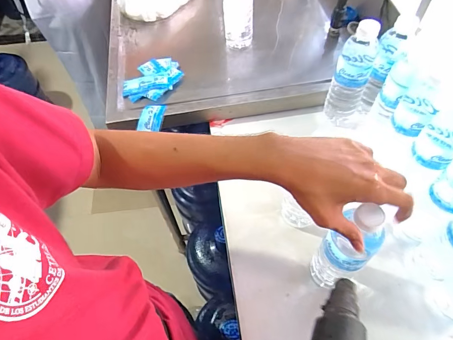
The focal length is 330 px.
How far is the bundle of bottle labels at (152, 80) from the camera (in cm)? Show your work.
Endpoints: (124, 98), (177, 61)
Real span ~ 14.1 cm
Span in pixels = sqrt((177 - 124)**2 + (98 - 61)**2) = 65 px
Depth = focal length * real span / span in pixels = 330 * 14.1 / 65 = 71.6 cm
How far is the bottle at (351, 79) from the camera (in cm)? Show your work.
Endpoints: (369, 19), (336, 126)
Real span ~ 20.7 cm
Span in pixels = sqrt((369 - 336)**2 + (126 - 19)**2) = 112 px
Depth = focal length * real span / span in pixels = 330 * 20.7 / 112 = 61.0 cm
